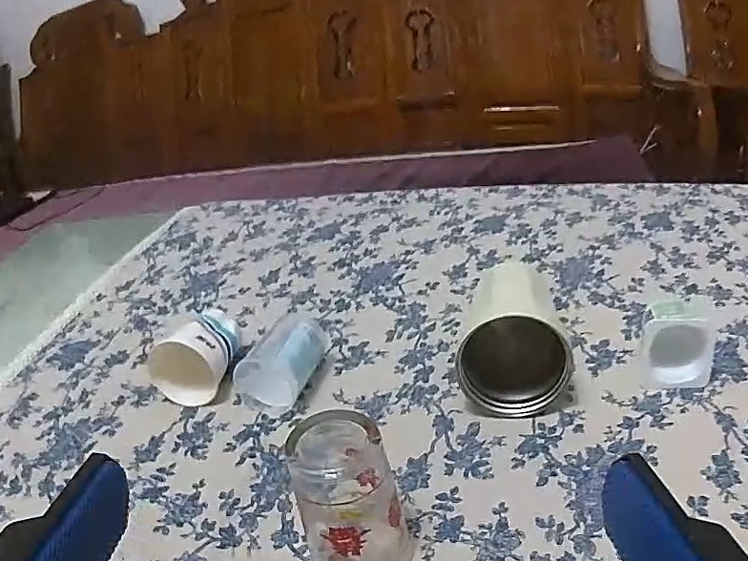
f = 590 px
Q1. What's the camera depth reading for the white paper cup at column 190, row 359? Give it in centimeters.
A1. 50.9

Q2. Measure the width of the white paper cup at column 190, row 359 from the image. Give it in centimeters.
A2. 6.7

